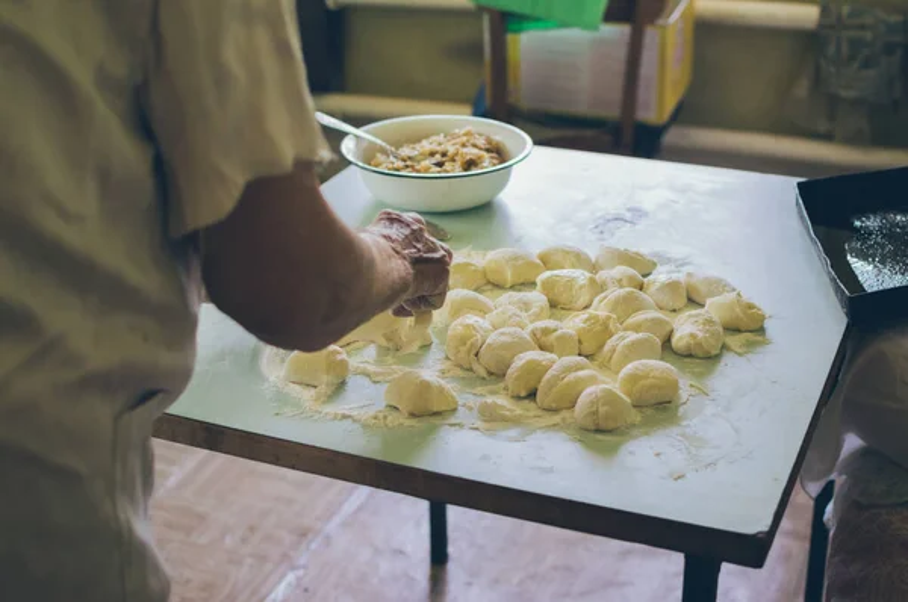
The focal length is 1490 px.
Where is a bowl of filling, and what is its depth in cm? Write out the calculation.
Pixel: (438, 161)
Edge pixels: (347, 159), (528, 155)
Size in pixels = √((528 - 347)² + (159 - 155)²) = 181 px
Physical size ≈ 22.8 cm
Depth = focal length · physical size / size in pixels = 1490 · 22.8 / 181 = 187.7 cm
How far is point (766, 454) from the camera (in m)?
1.401
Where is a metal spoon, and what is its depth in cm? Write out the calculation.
Pixel: (353, 132)
Edge pixels: (315, 114), (397, 152)
Size in pixels = √((397 - 315)² + (152 - 114)²) = 90 px
Physical size ≈ 11.2 cm
Depth = focal length · physical size / size in pixels = 1490 · 11.2 / 90 = 185.4 cm
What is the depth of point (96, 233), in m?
1.141
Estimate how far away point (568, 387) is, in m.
1.484
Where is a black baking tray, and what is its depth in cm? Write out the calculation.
Pixel: (857, 233)
Edge pixels: (846, 176), (883, 325)
Size in pixels = √((883 - 846)² + (325 - 176)²) = 154 px
Physical size ≈ 18.2 cm
Depth = focal length · physical size / size in pixels = 1490 · 18.2 / 154 = 176.1 cm
